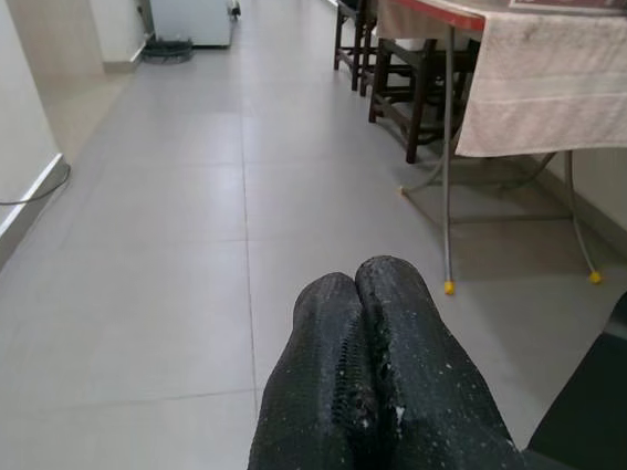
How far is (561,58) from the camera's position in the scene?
0.73 metres

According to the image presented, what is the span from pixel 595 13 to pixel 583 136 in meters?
0.20

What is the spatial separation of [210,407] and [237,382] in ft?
0.24

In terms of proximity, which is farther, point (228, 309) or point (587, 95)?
point (228, 309)

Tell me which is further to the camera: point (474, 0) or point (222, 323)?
point (222, 323)

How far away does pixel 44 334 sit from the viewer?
1.03 meters

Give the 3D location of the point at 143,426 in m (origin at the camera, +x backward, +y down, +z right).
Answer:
(-0.867, 0.366, -0.326)

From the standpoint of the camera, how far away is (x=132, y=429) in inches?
33.91

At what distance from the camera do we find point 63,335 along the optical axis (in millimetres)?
1027

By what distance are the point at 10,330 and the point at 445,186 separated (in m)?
1.12

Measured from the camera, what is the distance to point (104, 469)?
0.81 meters

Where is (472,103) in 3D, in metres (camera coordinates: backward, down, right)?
(-0.754, -0.220, 0.266)

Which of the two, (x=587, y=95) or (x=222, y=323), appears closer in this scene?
(x=587, y=95)

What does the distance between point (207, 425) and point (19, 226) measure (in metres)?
0.82

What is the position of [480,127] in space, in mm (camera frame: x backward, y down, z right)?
(-778, -185, 288)

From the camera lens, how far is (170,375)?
0.95 m

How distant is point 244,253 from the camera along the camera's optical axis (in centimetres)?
126.3

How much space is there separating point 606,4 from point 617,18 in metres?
0.03

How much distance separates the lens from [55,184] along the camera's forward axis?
1459 mm

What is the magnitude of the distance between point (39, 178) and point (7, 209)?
182 mm

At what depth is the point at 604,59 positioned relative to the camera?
0.74 meters
